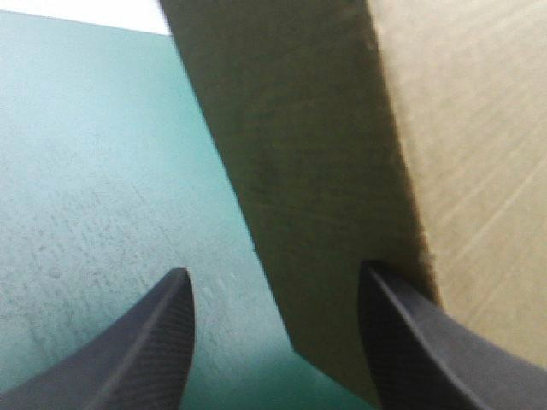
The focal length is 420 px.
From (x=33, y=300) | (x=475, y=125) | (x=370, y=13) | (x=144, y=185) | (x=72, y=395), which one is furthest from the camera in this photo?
(x=144, y=185)

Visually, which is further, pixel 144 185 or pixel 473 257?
pixel 144 185

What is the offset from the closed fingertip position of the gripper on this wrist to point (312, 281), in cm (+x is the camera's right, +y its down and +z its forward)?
(1.4, 0.4, 3.3)

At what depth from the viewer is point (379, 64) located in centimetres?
9.1

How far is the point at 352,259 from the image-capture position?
12.8 centimetres

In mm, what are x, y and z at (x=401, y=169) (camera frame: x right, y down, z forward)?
(31, -3, 99)

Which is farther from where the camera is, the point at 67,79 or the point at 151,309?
the point at 67,79

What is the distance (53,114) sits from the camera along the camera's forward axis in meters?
0.450

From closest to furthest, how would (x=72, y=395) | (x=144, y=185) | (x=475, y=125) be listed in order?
(x=72, y=395)
(x=475, y=125)
(x=144, y=185)

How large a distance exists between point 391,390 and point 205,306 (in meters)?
0.274

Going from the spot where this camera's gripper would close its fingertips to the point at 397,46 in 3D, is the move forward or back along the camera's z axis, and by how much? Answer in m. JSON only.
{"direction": "back", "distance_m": 0.027}

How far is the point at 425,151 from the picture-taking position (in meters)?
0.102

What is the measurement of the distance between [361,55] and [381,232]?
0.156ft

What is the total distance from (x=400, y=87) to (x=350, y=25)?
0.057 feet

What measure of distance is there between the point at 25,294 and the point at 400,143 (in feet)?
1.027

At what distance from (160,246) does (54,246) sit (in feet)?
0.285

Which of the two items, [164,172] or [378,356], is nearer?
[378,356]

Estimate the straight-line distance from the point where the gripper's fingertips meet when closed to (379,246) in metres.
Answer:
0.032

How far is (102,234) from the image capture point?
0.376 m

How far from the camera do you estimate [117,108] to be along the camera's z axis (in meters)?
0.516

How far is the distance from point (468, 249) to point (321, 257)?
45mm

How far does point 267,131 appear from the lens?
0.429 feet

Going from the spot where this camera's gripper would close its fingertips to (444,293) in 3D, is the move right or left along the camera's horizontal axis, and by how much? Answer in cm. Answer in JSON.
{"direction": "right", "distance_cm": 4.4}

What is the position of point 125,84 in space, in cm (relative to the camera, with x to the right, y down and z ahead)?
(-19.3, -13.2, 56.5)

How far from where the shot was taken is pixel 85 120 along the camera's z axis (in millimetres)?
468

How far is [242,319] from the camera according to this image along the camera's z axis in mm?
357

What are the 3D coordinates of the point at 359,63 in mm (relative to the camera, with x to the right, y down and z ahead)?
(20, -27, 94)
